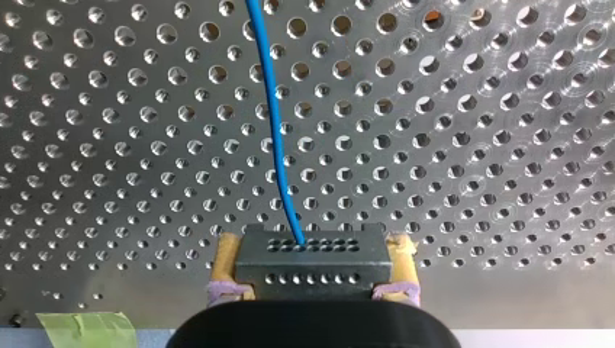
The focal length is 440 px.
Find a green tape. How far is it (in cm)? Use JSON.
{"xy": [93, 329], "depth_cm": 33.5}
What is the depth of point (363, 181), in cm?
24.7
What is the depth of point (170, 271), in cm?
29.6
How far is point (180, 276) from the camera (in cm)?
29.9
